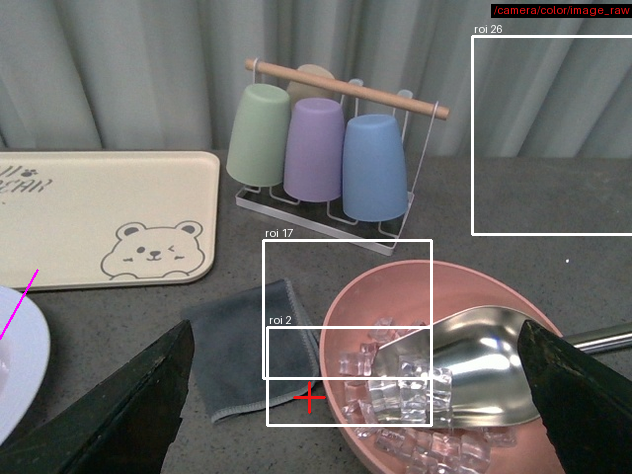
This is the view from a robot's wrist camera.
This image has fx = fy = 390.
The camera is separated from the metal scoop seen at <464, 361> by 32.1 cm.
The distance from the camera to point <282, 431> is 33.2 cm.
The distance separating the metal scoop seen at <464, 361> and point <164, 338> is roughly 28.9 cm.
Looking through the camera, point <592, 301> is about 47.9 cm away.
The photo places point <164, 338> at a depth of 9.1 cm.
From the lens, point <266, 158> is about 47.5 cm away.
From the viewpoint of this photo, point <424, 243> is 53.2 cm away.
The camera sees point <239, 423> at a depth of 33.4 cm.
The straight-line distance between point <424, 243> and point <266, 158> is 23.7 cm.
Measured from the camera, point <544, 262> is 52.6 cm away.
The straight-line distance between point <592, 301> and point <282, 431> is 40.5 cm.
